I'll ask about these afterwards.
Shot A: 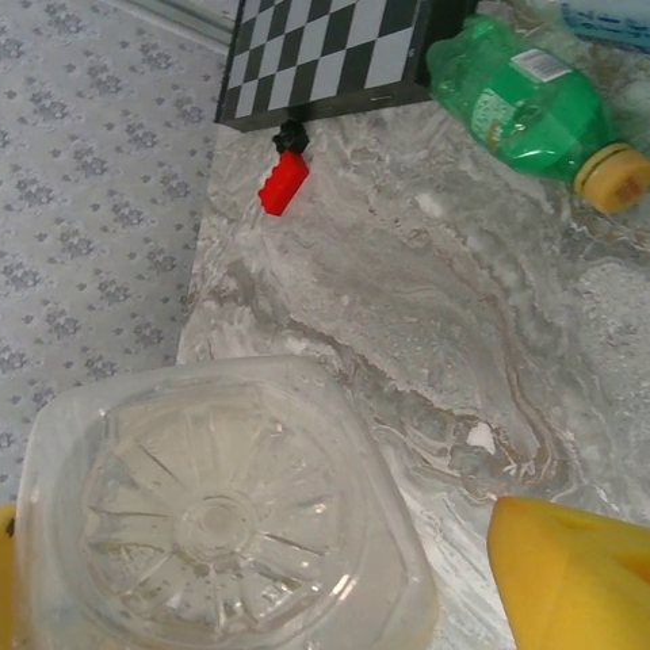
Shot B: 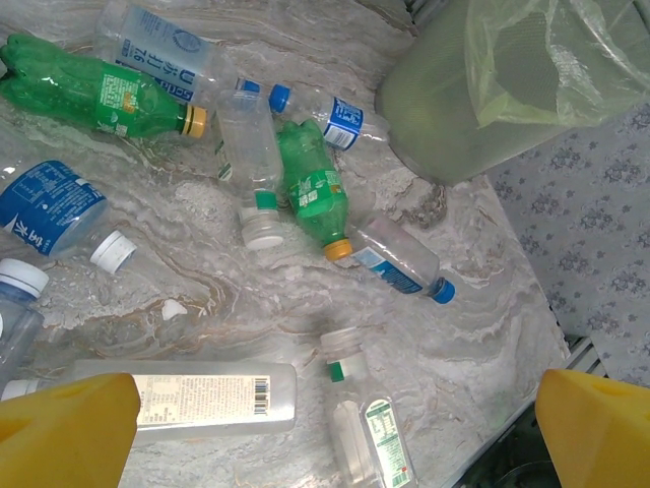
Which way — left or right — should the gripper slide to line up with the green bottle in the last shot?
left
